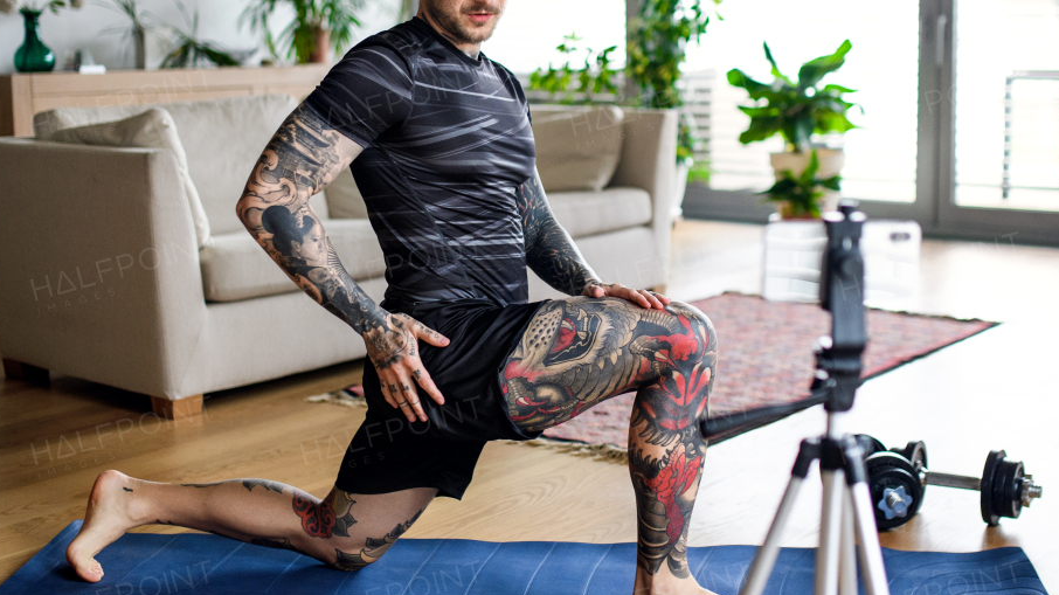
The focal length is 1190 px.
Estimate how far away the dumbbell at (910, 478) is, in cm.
227.7
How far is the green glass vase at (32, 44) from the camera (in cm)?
562.3
